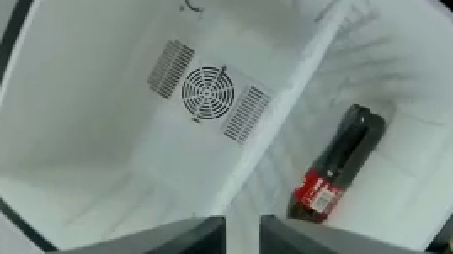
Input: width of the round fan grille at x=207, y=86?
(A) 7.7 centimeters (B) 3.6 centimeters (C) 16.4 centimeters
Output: A
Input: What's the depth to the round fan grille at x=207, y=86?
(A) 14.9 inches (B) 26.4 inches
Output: A
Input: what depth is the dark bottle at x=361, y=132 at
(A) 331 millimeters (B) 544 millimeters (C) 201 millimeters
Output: A
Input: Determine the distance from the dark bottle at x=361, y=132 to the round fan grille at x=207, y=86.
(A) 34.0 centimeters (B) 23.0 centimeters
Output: B
